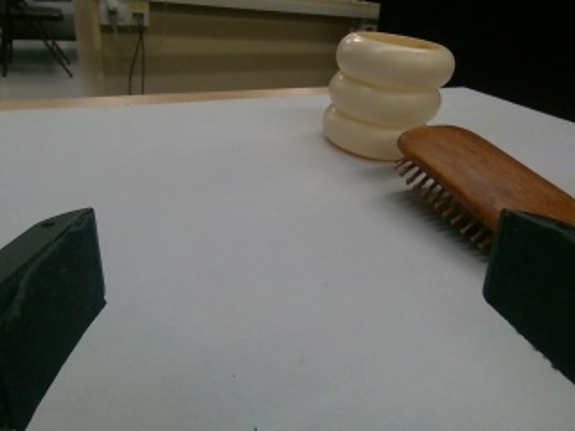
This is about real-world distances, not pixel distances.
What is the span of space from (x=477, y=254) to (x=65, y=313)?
9.85 inches

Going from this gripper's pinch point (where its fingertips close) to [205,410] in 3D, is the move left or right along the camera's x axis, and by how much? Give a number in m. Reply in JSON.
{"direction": "left", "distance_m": 0.030}

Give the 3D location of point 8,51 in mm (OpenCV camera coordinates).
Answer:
(-2246, -1326, 2900)

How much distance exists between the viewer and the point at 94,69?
1433mm

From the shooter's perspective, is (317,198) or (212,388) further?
(317,198)

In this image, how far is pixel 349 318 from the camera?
0.638 feet

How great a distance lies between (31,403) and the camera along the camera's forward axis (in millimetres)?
62

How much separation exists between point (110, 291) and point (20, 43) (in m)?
4.608

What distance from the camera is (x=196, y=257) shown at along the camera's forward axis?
21.3cm

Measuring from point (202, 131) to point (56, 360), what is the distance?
12.70 inches

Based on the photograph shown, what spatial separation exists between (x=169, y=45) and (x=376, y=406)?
1604 mm

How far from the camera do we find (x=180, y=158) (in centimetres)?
31.5

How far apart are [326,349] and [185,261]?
3.45 inches

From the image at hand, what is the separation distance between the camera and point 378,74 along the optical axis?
13.04 inches

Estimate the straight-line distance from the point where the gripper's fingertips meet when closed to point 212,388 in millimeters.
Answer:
76

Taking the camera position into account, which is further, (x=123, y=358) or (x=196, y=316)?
(x=196, y=316)

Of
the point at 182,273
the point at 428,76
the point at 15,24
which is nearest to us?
the point at 182,273

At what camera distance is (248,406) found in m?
0.145

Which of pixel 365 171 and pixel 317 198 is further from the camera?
pixel 365 171

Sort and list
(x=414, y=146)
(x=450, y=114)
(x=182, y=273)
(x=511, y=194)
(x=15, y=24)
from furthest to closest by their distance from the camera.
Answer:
1. (x=15, y=24)
2. (x=450, y=114)
3. (x=414, y=146)
4. (x=511, y=194)
5. (x=182, y=273)

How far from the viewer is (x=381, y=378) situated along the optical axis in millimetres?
168

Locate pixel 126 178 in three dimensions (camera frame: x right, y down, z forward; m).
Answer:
(-0.118, -0.027, 0.275)

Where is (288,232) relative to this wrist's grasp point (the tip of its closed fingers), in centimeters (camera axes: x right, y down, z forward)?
(0.0, 0.4, 13.7)

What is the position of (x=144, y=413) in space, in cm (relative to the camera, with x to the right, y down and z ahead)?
(-5.1, 7.1, 13.5)

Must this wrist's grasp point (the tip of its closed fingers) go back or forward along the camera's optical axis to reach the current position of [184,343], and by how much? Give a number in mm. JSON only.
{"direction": "forward", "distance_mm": 51}

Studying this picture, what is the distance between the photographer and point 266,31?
1.657 meters

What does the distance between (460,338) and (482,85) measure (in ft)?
4.054
